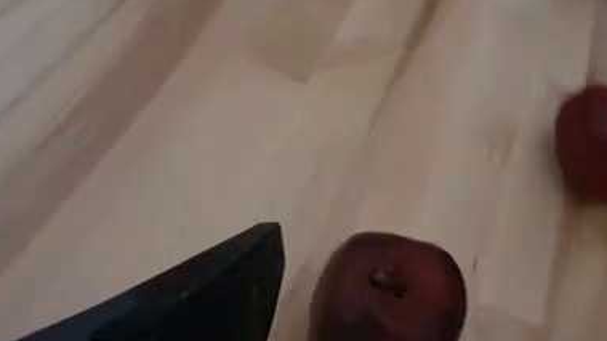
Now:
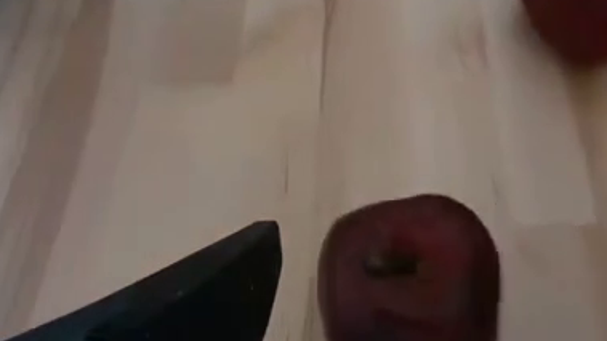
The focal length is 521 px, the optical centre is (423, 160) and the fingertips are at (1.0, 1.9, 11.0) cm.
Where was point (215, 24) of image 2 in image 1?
[310, 30]
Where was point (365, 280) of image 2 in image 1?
[366, 286]
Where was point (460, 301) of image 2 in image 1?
[425, 334]
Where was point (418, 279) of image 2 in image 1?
[404, 303]
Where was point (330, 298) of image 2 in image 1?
[333, 288]
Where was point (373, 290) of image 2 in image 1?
[370, 296]
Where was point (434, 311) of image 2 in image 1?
[406, 331]
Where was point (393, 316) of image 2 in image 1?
[376, 320]
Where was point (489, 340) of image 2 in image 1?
out of view
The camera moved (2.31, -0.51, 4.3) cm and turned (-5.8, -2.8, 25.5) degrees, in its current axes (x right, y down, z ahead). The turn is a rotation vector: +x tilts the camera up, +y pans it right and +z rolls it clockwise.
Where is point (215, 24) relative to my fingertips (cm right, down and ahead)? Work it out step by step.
Same point in image 1: (310, 30)
Lens distortion: small
Corrected for the turn = (310, 30) rotated by (5.8, 2.8, -25.5) degrees = (276, 33)
Disparity in x = 276 - 215 = 61 px
Pixels from centre = 276 - 423 = -147 px
Depth = (focal length · move right - pixels from centre · move ahead) / disparity = (521 · 2.31 - (-147) · 4.3) / 61 = (1203.51 - (-632.1)) / 61 = 1835.61 / 61 = 30.1 cm
Right of the camera = (x - centre x) · depth / focal length = (215 - 423) · 30.1 / 521 = -12.0 cm
Down from the camera = (y - centre y) · depth / focal length = (24 - 160) · 30.1 / 521 = -7.9 cm
From the fingertips = (right, down, depth) - fingertips = (-12.0, -7.9, 30.1) - (1.0, 1.9, 11.0) = (-13.0, -9.8, 19.1) cm
Would the fingertips close on that exact spot? no
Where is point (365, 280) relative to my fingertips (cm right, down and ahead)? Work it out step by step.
Same point in image 1: (366, 286)
Lens distortion: small
Corrected for the turn = (366, 286) rotated by (5.8, 2.8, -25.5) degrees = (439, 239)
Disparity in x = 439 - 365 = 74 px
Pixels from centre = 439 - 423 = 16 px
Depth = (focal length · move right - pixels from centre · move ahead) / disparity = (521 · 2.31 - 16 · 4.3) / 74 = (1203.51 - 68.8) / 74 = 1134.71 / 74 = 15.3 cm
Right of the camera = (x - centre x) · depth / focal length = (365 - 423) · 15.3 / 521 = -1.7 cm
Down from the camera = (y - centre y) · depth / focal length = (280 - 160) · 15.3 / 521 = 3.5 cm
From the fingertips = (right, down, depth) - fingertips = (-1.7, 3.5, 15.3) - (1.0, 1.9, 11.0) = (-2.7, 1.6, 4.3) cm
Would the fingertips close on that exact spot? no
